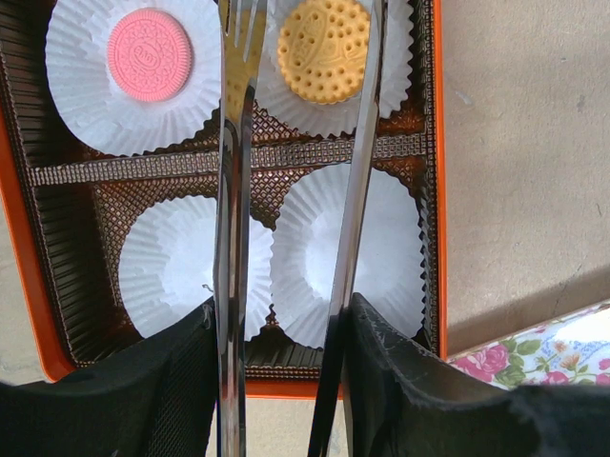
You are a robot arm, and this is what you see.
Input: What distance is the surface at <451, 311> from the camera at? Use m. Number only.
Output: 0.221
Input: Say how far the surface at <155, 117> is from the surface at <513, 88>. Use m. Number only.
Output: 0.179
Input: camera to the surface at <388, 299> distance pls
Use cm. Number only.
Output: 21.5
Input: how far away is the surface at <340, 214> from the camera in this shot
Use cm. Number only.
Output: 21.6
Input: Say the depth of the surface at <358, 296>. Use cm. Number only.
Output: 13.9
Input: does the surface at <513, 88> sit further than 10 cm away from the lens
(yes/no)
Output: Yes.
